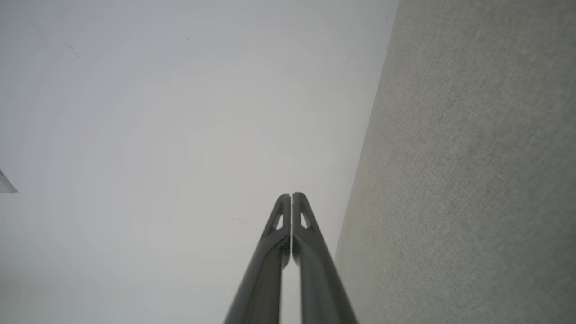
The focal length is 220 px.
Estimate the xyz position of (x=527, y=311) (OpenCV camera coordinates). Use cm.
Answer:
(13.9, 8.7, 11.7)

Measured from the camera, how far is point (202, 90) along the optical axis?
484mm

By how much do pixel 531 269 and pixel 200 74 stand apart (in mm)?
539

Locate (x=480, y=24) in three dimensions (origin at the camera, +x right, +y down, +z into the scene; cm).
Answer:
(13.7, -9.8, 15.0)

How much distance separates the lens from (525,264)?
0.395 feet

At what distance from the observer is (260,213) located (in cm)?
62.9

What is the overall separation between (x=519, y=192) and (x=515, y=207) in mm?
10

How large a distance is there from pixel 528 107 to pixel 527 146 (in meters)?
0.02

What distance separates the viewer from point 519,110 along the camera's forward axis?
0.12 metres

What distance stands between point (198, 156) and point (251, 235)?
0.931 feet

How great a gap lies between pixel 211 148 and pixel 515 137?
1.722 ft

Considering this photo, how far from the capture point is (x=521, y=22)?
0.392ft

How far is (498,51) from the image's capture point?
5.34 inches

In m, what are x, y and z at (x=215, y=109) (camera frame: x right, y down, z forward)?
(-0.163, -0.119, 0.503)

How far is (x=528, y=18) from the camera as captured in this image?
11.5cm

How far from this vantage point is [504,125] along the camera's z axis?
0.13 m

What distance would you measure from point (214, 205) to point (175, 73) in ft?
1.13

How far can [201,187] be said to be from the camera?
0.58 metres
